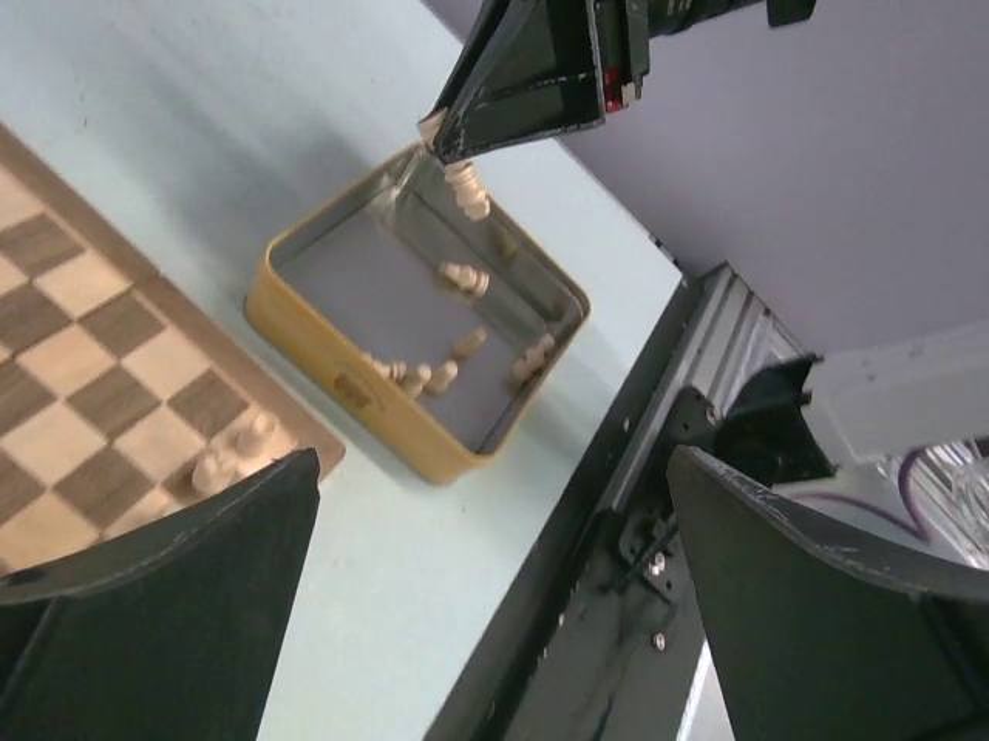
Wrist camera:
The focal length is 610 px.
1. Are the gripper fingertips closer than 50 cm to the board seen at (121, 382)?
Yep
